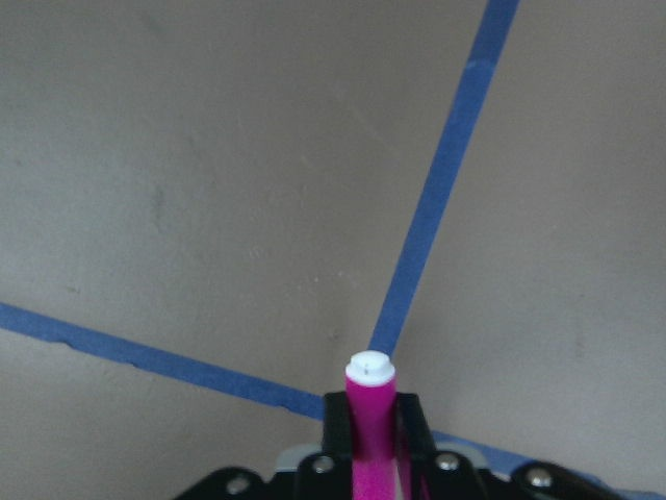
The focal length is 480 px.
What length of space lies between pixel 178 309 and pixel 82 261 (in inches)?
1.64

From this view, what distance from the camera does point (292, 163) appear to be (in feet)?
0.599

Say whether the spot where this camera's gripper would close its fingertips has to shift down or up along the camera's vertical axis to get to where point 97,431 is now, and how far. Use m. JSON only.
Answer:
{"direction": "down", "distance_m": 0.019}

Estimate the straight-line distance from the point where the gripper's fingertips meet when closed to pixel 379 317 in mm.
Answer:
46

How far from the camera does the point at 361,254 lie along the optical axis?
0.189 metres

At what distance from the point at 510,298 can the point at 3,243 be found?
20.1 cm

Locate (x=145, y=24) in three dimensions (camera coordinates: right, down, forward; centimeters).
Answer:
(-6.8, -8.1, 17.3)

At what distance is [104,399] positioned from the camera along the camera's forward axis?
0.660 ft

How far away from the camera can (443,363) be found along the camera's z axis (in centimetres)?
19.7

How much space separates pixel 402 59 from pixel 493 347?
117mm

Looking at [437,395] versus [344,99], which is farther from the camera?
[437,395]

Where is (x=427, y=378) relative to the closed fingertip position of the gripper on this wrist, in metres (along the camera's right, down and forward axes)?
(0.026, -0.005, 0.038)

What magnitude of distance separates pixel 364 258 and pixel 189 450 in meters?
0.111

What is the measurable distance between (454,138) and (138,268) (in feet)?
0.431

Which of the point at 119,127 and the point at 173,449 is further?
the point at 173,449

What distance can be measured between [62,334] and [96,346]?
14 millimetres

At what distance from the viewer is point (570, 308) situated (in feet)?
0.631

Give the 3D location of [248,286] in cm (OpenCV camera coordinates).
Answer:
(-3.4, 1.5, 19.2)

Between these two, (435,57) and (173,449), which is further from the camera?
(173,449)

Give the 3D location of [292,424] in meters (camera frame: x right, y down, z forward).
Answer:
(-0.018, 0.073, 0.203)

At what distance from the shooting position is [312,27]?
173mm

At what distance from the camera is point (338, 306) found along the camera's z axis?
0.193 m

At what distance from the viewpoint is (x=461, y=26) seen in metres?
0.173

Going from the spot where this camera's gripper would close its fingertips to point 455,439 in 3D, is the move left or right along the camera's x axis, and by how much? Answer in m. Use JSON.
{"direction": "right", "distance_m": 0.039}

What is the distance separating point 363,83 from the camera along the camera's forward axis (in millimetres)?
177
